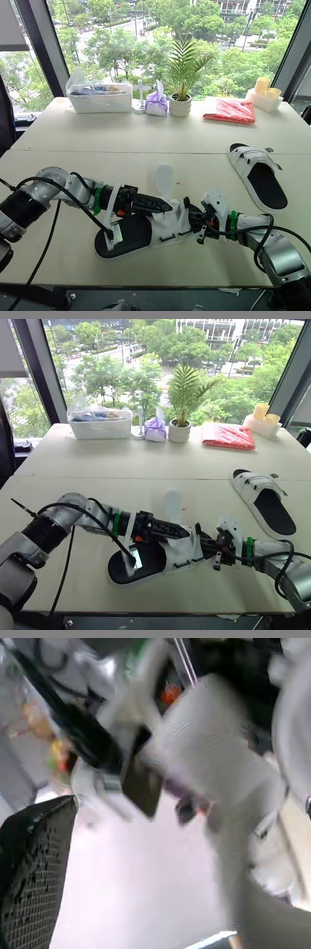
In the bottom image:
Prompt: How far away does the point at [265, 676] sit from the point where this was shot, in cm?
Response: 15.8 centimetres

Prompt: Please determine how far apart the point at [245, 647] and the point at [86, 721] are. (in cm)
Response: 7.9 centimetres

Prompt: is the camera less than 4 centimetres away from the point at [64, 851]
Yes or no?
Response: no

